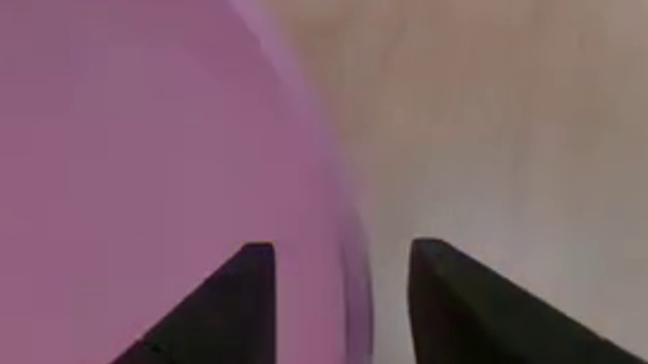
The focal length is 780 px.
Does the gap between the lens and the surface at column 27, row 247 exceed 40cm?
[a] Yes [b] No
[b] No

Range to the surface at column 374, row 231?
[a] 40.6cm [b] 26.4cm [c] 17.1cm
[c] 17.1cm

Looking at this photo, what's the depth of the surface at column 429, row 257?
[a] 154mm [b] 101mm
[b] 101mm

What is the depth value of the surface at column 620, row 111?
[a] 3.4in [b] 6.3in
[b] 6.3in

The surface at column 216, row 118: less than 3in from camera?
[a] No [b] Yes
[a] No

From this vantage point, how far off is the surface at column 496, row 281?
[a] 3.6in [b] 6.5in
[a] 3.6in

